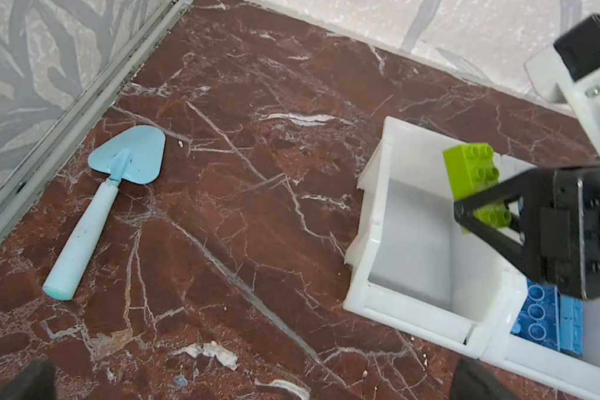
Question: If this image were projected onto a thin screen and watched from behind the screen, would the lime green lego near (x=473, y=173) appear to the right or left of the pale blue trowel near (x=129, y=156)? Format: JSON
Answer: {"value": "left"}

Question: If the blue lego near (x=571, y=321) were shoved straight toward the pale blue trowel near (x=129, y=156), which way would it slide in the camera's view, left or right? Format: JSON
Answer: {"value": "left"}

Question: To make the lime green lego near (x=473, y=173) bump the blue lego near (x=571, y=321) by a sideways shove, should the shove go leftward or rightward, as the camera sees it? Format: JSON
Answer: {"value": "rightward"}

